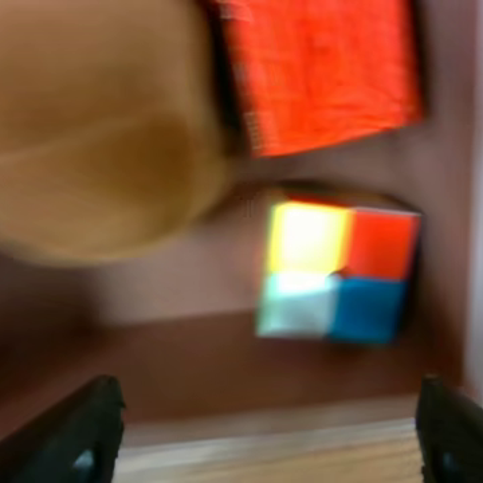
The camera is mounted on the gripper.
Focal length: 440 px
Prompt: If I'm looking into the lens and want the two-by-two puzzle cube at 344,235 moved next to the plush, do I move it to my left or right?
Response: Right.

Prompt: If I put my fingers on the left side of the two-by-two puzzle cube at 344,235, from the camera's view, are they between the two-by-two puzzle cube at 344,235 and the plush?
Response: Yes.

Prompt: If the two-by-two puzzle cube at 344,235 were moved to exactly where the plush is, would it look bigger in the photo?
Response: Yes.

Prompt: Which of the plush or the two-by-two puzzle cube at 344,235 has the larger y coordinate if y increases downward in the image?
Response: The two-by-two puzzle cube.

